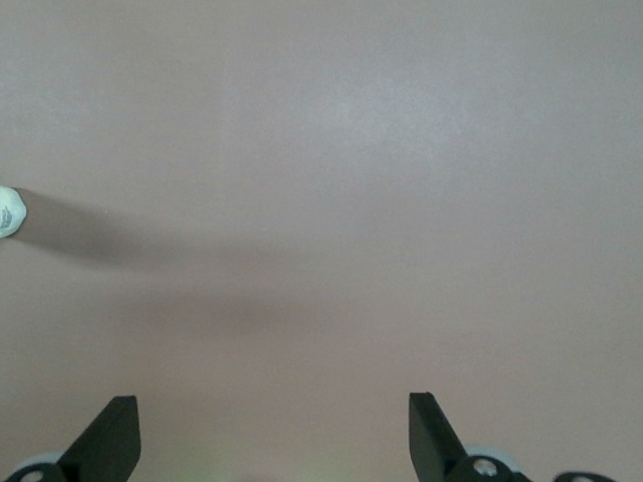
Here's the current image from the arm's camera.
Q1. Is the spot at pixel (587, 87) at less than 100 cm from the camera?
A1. yes

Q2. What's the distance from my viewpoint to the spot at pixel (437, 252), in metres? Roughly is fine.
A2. That's 0.65 m.

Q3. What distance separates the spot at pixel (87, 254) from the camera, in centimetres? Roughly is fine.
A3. About 64 cm from the camera.

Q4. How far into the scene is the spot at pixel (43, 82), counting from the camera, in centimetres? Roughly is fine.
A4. 60 cm, roughly.

